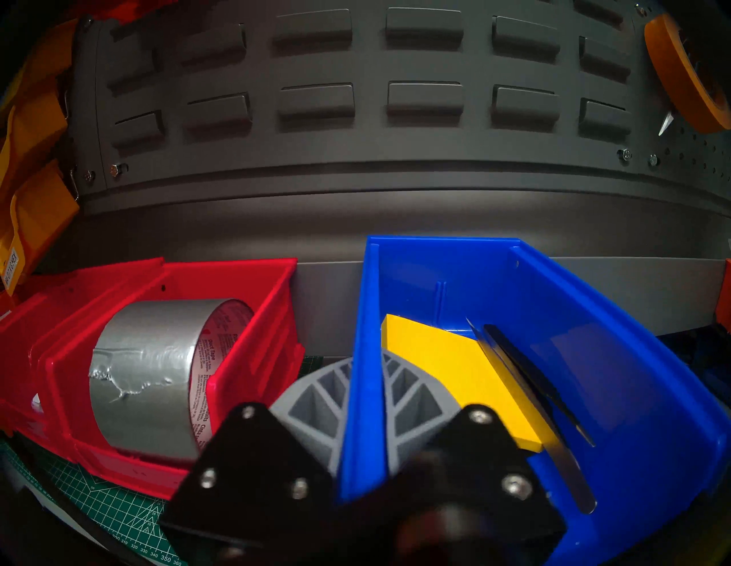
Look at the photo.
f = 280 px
Need the farther of the surface at [267, 368] and the surface at [234, 212] from the camera. Answer in a sentence. The surface at [234, 212] is the farther one.
What's the 3D distance the blue bin at [593, 316] to the surface at [171, 366] (centimetres)? Tell me briefly. roughly 19.1 cm
Tell me how far into the scene the blue bin at [593, 316] sits, measured from the camera. [centimetres] Answer in a sentence. I'd estimate 12.8 cm.
What is the depth value of the surface at [131, 228] (centimetres)? Tell me briefly. Roughly 26.5 cm from the viewpoint.
Farther one, the surface at [535, 425] or the surface at [131, 499]? Tell me briefly. The surface at [131, 499], by depth.
From where this photo was taken, how far away is the surface at [171, 366] (centimetres)? Tell me briefly. About 9.3 cm.
From the camera, how far is the surface at [138, 401] (centimetres)? Tell me briefly. Maybe 8.9 cm.
